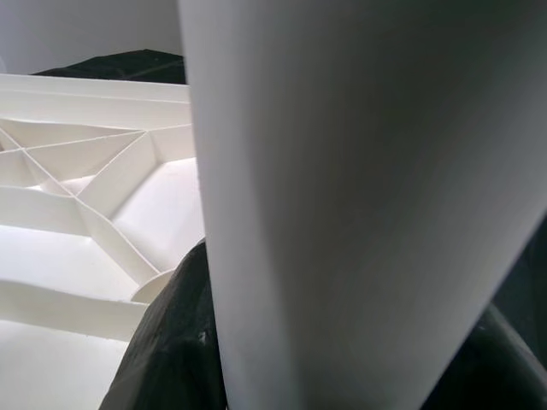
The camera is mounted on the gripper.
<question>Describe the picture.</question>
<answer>A large, smooth grey-white object fills much of the close-up view, with a white ribbed panel to the left and dark material around them.</answer>
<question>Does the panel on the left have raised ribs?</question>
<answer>Yes, raised ribs run across it.</answer>
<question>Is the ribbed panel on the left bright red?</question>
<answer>No, it's white.</answer>
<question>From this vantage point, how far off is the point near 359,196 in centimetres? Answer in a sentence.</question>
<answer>It's roughly 4.8 centimeters from the lens.</answer>
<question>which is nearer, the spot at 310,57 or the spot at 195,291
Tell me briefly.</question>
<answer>The spot at 310,57, it seems.</answer>
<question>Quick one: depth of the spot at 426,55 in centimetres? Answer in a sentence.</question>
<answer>Its depth is about 4.1 centimeters.</answer>
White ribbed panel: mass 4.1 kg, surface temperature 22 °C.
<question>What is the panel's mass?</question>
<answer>The panel's mass is 4.1 kg.</answer>
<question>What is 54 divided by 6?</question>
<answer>54 divided by 6 is 9.</answer>
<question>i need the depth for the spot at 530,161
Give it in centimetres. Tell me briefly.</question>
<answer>Approximately 4.9 centimeters.</answer>
